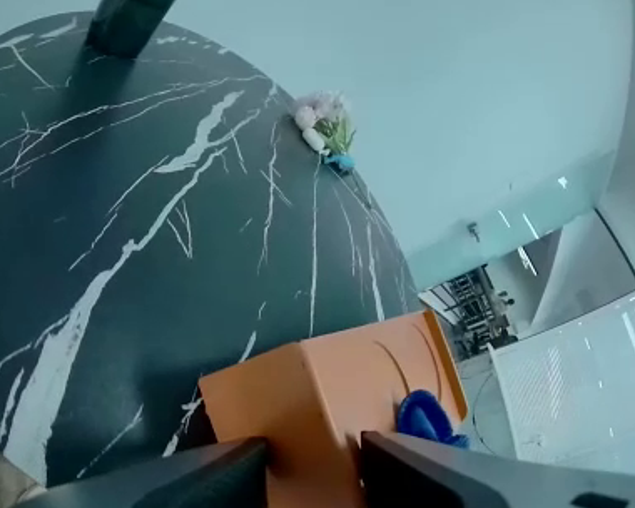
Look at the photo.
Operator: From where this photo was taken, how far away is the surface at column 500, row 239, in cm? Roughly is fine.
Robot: 208 cm
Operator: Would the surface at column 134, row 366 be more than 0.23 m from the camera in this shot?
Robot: no
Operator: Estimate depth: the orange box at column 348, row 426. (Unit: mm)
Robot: 86 mm
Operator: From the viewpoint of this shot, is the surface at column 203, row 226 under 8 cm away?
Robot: no
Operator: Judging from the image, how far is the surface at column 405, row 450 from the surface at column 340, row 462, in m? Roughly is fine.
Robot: 0.03 m
